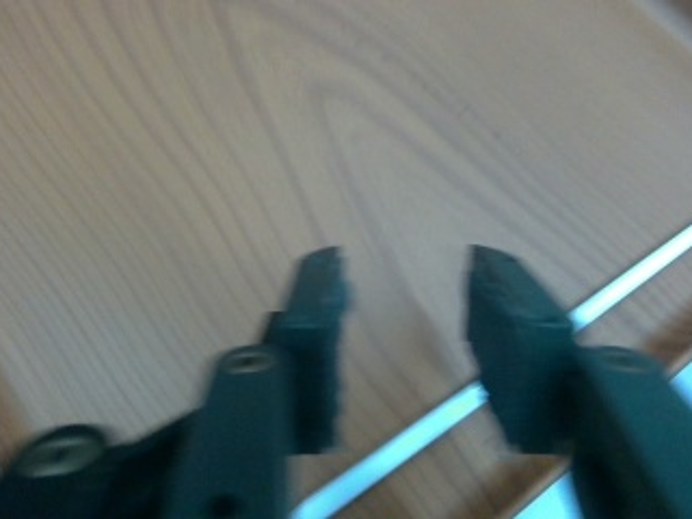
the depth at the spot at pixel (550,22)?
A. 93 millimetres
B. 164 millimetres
B.
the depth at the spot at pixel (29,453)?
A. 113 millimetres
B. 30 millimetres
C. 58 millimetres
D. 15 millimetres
C.
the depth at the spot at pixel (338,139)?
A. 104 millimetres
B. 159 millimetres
B.
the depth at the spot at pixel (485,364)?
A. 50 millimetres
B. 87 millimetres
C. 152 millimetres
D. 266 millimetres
B.
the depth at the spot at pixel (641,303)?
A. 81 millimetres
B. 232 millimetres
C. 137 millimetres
C.
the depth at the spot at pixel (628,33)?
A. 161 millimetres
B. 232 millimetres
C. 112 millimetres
A.
